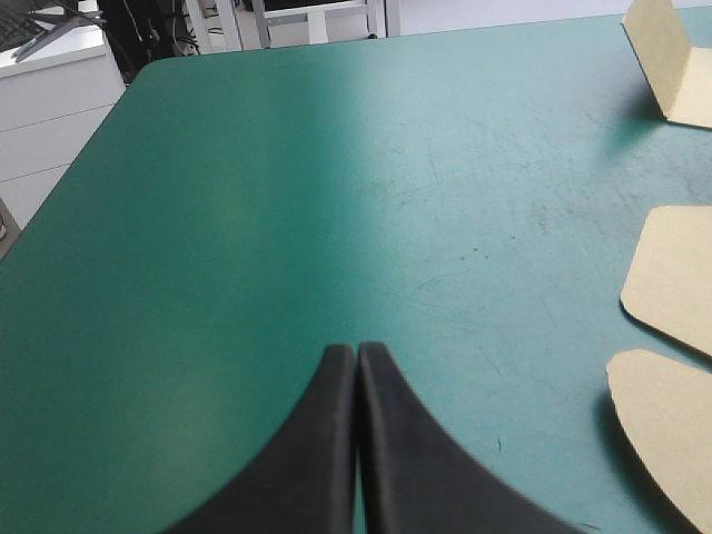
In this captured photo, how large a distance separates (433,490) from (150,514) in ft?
0.765

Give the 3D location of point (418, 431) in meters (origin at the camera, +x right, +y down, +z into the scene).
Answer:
(0.010, 0.028, 0.082)

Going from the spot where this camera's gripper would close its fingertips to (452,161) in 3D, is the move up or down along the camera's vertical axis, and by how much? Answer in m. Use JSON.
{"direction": "up", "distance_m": 0.096}

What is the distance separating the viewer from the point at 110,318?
352mm

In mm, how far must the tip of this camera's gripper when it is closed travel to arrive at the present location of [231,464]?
178

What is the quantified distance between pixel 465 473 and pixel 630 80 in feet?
1.837

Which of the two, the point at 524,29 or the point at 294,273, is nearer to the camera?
the point at 294,273

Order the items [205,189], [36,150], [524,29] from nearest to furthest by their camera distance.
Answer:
[205,189], [524,29], [36,150]

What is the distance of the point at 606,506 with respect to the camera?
0.784 feet

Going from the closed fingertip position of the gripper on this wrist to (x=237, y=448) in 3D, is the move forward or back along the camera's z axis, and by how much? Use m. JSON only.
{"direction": "forward", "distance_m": 0.155}

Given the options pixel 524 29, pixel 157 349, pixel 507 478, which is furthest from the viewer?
pixel 524 29

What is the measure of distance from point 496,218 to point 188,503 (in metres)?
0.264

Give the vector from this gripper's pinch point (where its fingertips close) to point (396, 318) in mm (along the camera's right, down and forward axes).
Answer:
(25, 16, 210)

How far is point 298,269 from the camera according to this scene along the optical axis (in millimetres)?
371

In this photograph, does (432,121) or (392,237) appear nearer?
(392,237)

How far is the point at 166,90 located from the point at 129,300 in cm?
33.0

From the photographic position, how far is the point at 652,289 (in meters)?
0.329

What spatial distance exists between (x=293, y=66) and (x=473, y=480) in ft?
2.034

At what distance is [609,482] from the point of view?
247 millimetres

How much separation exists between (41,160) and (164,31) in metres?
0.823

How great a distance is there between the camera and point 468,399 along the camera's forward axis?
0.284 metres

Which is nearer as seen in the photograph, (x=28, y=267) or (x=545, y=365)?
(x=545, y=365)

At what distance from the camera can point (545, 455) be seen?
25.9cm

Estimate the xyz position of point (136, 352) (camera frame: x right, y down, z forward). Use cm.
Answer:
(-12.7, 6.7, 32.8)

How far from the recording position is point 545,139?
469 mm

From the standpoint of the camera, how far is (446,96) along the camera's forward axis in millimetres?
546

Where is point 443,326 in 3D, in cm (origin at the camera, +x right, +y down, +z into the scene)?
(5.4, 5.1, 32.2)
